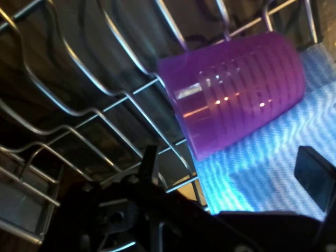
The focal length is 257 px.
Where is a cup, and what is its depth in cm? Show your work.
Position in the image: (236, 91)
Opposite edges: (220, 43), (256, 130)
Apparent size = √((256 − 220)² + (130 − 43)²) = 94 px
Real size ≈ 6.2 cm
Distance = focal length × real size ÷ apparent size = 257 × 6.2 ÷ 94 = 17.0 cm
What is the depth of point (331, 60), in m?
0.201
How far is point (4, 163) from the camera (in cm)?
21.3
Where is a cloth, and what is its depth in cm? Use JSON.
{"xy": [267, 182], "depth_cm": 18.3}
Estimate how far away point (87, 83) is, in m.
0.214
